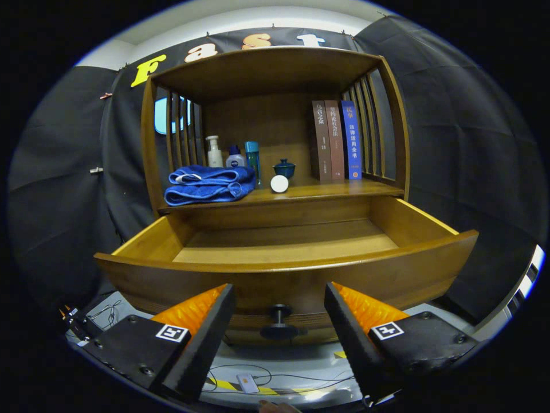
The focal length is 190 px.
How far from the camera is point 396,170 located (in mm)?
345

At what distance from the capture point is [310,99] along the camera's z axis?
22.43 inches

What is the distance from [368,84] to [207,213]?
618mm

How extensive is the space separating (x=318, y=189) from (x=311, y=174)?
276 mm

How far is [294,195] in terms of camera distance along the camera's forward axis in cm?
35.9

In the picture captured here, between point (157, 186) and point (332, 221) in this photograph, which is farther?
point (332, 221)

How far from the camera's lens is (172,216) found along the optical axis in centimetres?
39.9

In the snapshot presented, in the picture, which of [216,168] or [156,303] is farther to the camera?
[216,168]

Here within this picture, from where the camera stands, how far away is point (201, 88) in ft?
1.367

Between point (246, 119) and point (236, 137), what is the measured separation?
87 mm

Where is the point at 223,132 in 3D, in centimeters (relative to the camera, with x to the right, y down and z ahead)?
(-19.1, -31.4, 63.1)

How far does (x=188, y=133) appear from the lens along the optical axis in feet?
1.627

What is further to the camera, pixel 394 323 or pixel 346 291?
pixel 346 291

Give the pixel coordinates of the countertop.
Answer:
(322, 194)

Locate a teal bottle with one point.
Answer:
(252,157)

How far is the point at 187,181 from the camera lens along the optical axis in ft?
1.225

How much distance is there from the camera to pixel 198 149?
609mm

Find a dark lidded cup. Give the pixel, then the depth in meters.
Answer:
(284, 168), 0.556 meters

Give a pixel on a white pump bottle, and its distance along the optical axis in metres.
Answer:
(214,152), 0.538 metres

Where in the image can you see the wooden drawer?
(287, 275)

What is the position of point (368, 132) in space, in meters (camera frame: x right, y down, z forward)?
(0.280, -0.261, 0.477)

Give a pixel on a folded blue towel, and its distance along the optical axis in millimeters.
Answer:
(209,184), 362 millimeters

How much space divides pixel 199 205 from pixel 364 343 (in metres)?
0.365
